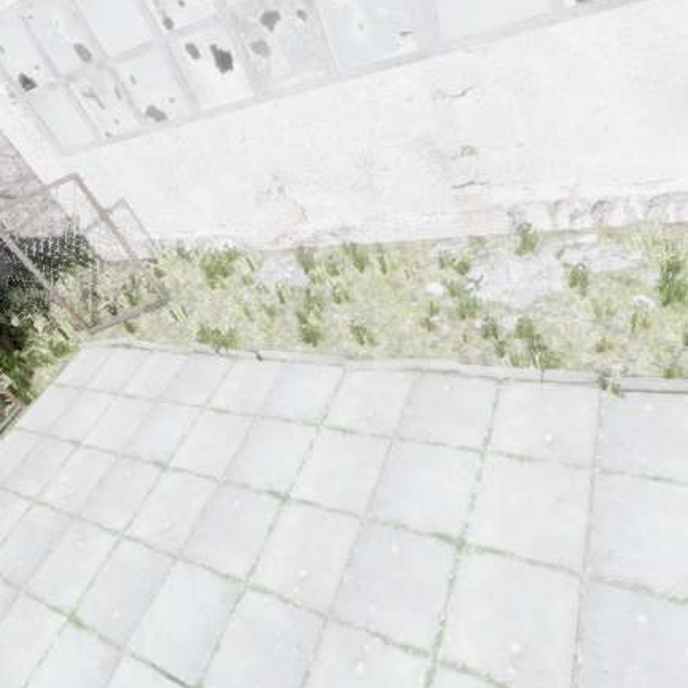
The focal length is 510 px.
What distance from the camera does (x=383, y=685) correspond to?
426 centimetres

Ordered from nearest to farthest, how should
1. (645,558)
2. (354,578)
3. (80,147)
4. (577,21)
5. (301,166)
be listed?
(645,558) → (354,578) → (577,21) → (301,166) → (80,147)

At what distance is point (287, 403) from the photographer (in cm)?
681

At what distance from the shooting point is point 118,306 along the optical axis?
969 centimetres

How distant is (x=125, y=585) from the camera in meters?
5.68

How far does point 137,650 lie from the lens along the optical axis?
505 cm

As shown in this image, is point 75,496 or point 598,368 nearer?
point 598,368

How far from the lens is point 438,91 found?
6.66m

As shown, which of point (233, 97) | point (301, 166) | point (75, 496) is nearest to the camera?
point (75, 496)

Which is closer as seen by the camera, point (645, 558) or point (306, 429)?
point (645, 558)

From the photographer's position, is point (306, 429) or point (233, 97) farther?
point (233, 97)

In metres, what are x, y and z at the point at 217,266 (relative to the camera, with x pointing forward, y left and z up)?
(9.61, 2.46, 1.49)

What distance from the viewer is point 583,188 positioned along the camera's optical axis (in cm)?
699

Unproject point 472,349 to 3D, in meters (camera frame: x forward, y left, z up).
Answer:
(6.50, -1.57, -0.06)

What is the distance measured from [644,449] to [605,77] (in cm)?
409

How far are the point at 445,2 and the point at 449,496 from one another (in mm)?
9865

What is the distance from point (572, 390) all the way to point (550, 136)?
3.27 metres

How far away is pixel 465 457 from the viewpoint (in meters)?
5.48

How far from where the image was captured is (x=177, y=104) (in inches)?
558

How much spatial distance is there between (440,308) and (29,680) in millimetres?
6478

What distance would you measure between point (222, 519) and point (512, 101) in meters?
6.18

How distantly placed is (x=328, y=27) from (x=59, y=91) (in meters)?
6.31

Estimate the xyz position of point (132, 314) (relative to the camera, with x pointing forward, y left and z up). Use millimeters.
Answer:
(9814, 4220, 590)
